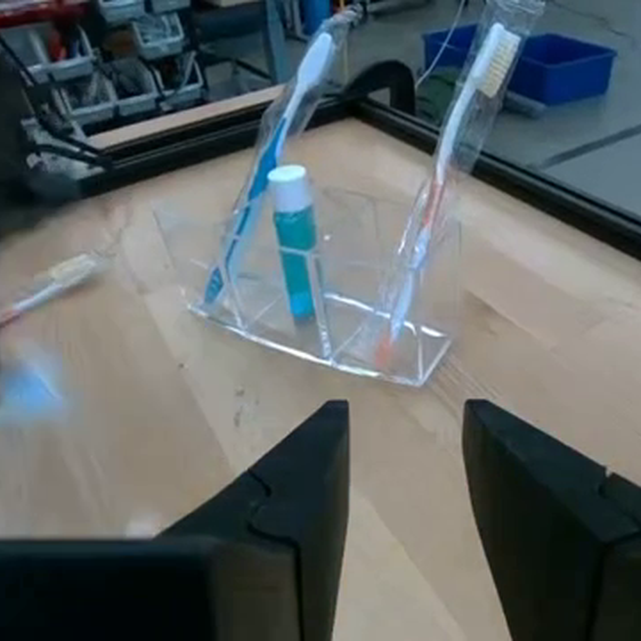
How far across, left or right, is the white cap @ (285,177) from the jaws? Answer in a sentence. It comes to 0.048m left.
How far is the white cap @ (285,177) in front of your fingers, counting only the gripper's forward direction? Answer in a sentence. The white cap @ (285,177) is 0.236m ahead.
To center the gripper's aim on the white cap @ (285,177), which vertical direction in the camera picture? Answer in a sentence. Shift up.
